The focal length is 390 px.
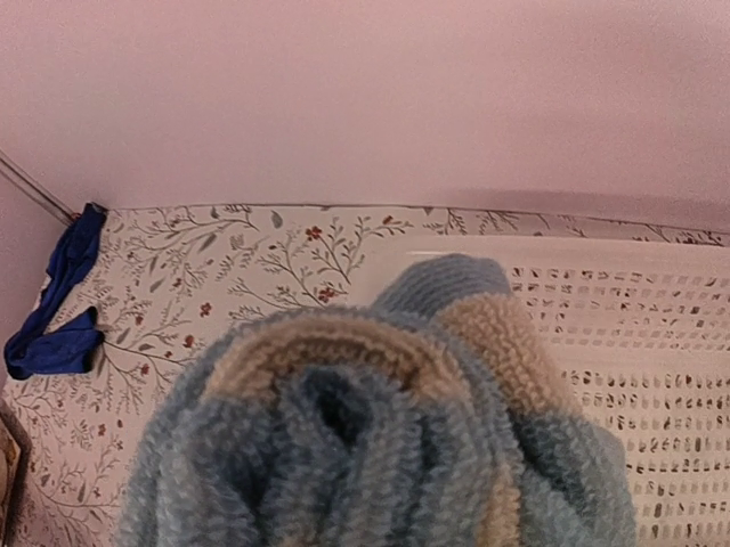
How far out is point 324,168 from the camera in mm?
366

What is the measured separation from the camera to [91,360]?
1.416ft

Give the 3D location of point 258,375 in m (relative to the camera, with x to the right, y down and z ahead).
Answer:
(-0.019, 0.019, 0.066)

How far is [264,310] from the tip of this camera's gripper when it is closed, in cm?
29.9

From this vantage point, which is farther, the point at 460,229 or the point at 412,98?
the point at 460,229

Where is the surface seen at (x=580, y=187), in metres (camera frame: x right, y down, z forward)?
(0.178, -0.070, 0.287)

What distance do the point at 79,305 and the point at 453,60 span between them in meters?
0.61

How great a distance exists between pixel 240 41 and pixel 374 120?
12.3 cm

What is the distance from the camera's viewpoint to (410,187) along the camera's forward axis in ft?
1.17

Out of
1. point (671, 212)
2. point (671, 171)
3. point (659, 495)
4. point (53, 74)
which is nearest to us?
point (659, 495)

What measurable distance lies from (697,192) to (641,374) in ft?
0.52

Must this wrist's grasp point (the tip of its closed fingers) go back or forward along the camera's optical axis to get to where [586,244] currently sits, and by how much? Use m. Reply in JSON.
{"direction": "forward", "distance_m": 0.103}

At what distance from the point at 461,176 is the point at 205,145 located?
0.868 ft

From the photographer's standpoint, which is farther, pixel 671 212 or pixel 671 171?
pixel 671 212

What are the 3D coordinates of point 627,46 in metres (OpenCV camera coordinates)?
(0.154, -0.132, 0.166)

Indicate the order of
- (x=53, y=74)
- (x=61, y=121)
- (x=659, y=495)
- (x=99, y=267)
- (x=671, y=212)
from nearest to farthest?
1. (x=659, y=495)
2. (x=671, y=212)
3. (x=53, y=74)
4. (x=61, y=121)
5. (x=99, y=267)

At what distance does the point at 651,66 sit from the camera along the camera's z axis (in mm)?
170

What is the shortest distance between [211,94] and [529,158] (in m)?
0.28

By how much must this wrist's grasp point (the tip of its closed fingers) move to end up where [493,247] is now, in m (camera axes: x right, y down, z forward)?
(0.073, -0.066, 0.126)

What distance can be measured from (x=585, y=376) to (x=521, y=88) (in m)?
0.21

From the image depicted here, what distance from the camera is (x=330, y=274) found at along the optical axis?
1.210ft

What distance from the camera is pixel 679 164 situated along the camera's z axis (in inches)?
8.74

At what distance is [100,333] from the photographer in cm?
43.5

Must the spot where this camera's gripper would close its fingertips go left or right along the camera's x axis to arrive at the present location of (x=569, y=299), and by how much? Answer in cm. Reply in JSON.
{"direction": "right", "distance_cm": 12.5}

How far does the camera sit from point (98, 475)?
34.0 centimetres

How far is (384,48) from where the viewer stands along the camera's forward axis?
22.9 cm
